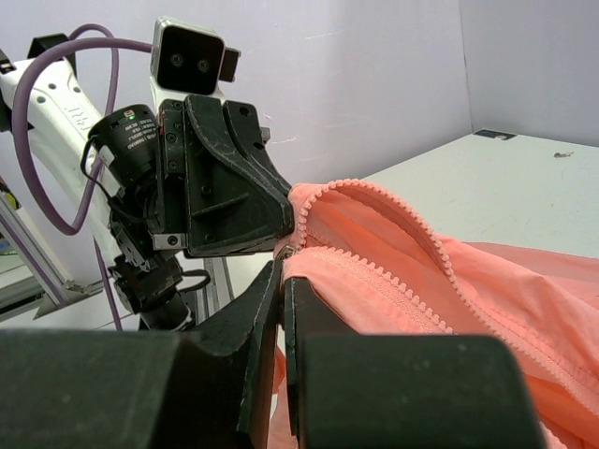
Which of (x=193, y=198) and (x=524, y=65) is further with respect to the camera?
(x=524, y=65)

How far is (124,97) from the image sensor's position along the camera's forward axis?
68.8 cm

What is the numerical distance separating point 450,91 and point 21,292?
112.2cm

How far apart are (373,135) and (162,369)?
0.898 meters

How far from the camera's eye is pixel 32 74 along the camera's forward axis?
336 mm

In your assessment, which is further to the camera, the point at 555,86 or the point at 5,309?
the point at 5,309

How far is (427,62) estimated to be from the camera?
2.768 feet

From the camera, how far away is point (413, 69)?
33.12 inches

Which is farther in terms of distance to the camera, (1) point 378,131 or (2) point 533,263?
(1) point 378,131

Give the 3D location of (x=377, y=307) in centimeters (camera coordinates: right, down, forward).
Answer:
(2.8, 2.8, 13.2)

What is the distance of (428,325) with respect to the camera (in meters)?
0.136

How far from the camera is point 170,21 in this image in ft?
0.779

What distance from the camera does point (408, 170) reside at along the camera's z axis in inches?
32.67

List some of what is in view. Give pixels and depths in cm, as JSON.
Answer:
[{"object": "zipper teeth", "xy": [442, 256], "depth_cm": 18.1}]

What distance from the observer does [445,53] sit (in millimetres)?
848

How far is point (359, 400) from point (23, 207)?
35.04 inches

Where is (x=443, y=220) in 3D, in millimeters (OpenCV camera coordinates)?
(238, -16, 608)

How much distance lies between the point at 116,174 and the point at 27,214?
59.1 centimetres
